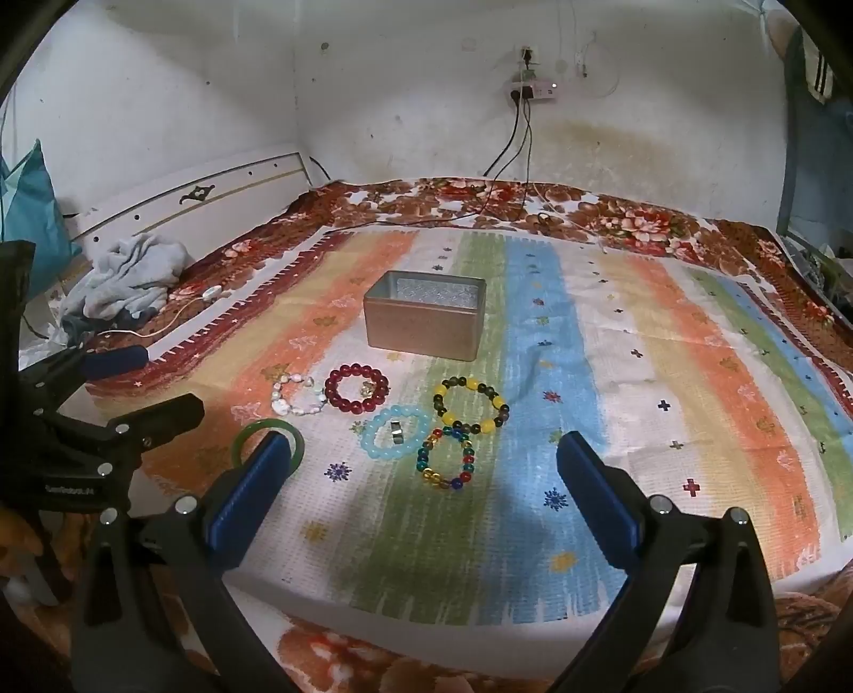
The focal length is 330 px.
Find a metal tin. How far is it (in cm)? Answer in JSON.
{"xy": [442, 330], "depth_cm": 38.0}
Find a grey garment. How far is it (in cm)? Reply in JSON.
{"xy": [164, 258], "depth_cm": 55.2}
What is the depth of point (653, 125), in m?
0.758
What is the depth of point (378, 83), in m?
0.981
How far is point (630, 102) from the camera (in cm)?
74.5
